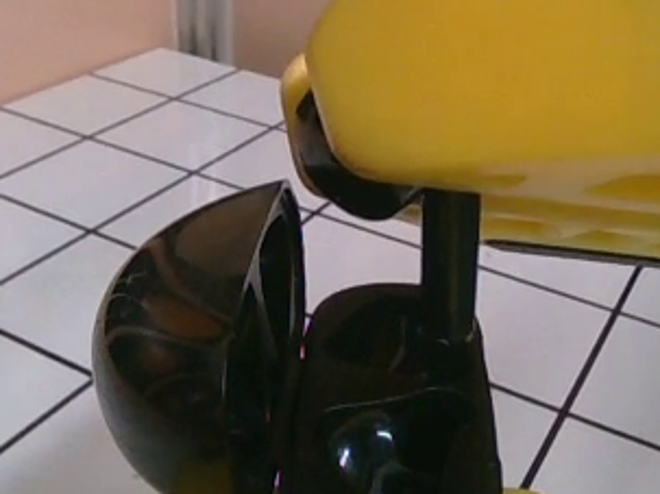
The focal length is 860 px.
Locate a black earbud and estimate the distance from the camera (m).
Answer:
(445, 255), 0.087 m

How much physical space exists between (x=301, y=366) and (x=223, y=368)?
20 mm

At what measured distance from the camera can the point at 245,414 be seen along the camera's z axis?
0.075 m

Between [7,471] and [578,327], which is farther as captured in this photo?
[578,327]

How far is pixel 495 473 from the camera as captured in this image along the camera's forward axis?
0.077 metres

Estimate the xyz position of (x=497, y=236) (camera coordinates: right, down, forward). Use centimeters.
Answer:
(2.1, -0.1, 10.8)

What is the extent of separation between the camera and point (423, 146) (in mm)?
71

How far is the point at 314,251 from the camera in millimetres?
524

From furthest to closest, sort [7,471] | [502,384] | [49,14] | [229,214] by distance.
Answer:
[49,14], [502,384], [7,471], [229,214]

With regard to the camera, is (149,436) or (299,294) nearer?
(149,436)

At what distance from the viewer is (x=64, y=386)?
41.2 centimetres

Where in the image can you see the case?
[375, 484]

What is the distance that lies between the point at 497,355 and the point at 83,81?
47.2cm

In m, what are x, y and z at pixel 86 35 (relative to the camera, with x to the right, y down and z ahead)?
(-0.213, -0.185, 0.759)

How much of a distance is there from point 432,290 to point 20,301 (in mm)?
420

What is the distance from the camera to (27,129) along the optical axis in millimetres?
659

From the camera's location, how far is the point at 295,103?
3.57 inches

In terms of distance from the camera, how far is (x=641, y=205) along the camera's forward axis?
79 millimetres

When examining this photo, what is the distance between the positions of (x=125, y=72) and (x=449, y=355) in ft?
2.409
